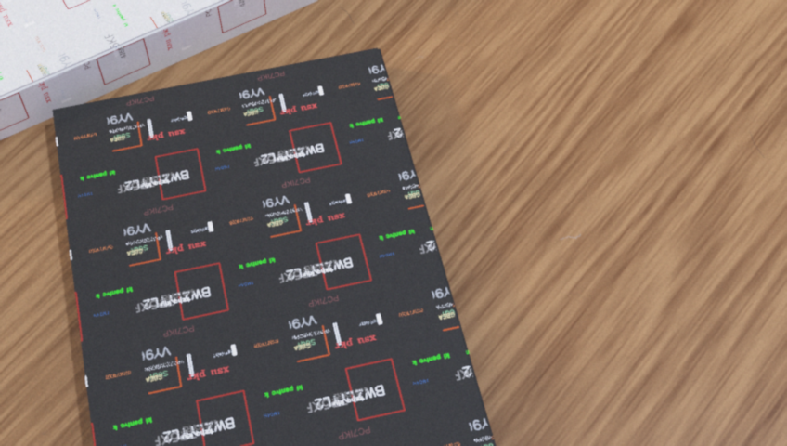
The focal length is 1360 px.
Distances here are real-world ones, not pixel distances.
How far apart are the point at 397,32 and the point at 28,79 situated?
0.157 m

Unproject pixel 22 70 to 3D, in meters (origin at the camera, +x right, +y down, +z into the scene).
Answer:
(-0.150, -0.062, 0.550)

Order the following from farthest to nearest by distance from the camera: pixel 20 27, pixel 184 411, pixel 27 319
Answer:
1. pixel 20 27
2. pixel 27 319
3. pixel 184 411

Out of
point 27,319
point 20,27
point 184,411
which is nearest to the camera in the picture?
point 184,411

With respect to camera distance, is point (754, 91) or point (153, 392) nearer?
point (153, 392)

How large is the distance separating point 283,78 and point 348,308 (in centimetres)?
11.1

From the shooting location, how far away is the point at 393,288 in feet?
1.666

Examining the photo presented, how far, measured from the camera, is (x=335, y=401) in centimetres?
48.4

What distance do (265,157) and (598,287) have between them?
5.52 inches

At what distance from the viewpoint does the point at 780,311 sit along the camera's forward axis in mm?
515

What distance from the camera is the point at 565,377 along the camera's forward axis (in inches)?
19.74

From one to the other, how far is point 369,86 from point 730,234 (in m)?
0.156

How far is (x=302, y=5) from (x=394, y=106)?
0.077 m

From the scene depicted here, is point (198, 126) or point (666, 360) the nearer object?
point (666, 360)

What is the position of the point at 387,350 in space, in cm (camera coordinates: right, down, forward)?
(-0.2, 4.6, 49.4)

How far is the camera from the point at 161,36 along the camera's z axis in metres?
0.565

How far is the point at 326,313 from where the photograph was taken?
50.3cm

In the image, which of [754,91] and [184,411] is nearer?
[184,411]

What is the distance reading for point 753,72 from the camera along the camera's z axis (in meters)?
0.575

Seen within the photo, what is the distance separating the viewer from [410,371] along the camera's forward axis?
1.606 ft

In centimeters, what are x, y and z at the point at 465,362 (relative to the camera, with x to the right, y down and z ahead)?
(2.6, 5.1, 49.1)

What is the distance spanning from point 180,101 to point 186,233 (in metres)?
0.064

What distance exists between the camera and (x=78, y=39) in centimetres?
55.8
